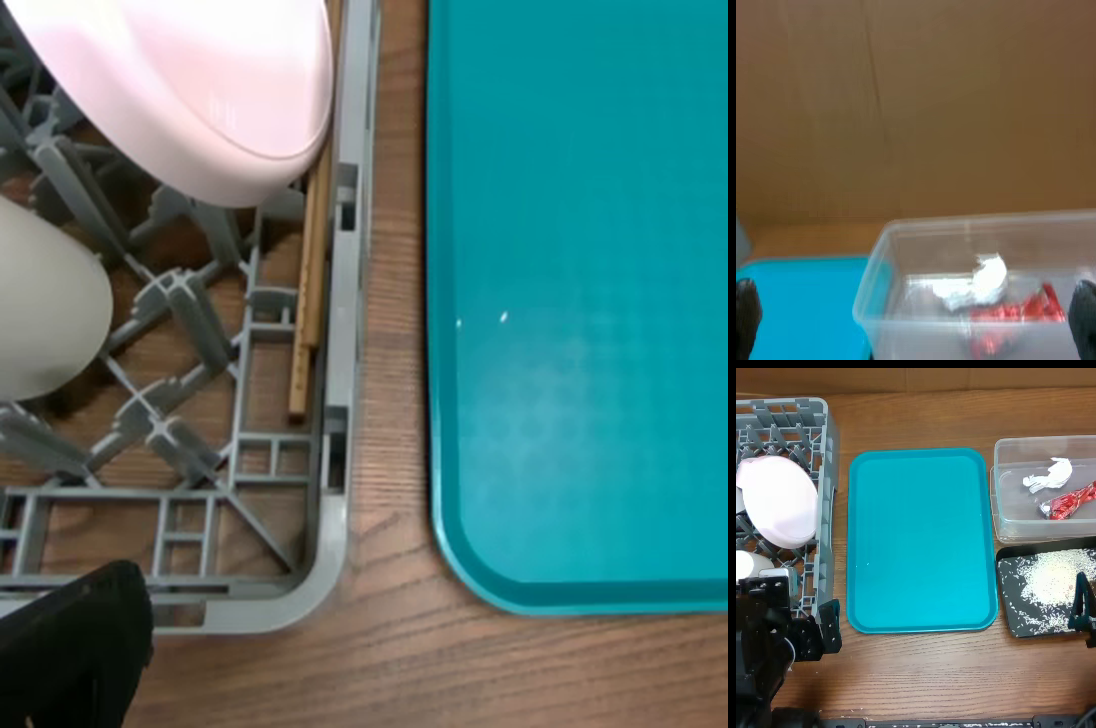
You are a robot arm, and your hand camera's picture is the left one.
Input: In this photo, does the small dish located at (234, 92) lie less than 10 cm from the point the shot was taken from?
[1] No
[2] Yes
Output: 1
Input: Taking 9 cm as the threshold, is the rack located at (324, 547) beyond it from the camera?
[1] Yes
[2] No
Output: 1
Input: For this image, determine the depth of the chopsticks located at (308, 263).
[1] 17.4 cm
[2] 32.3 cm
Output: 2
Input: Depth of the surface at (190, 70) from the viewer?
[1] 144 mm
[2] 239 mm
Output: 2
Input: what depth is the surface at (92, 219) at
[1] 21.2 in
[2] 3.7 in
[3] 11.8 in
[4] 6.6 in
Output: 3
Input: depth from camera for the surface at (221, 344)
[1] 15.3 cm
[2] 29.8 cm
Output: 2
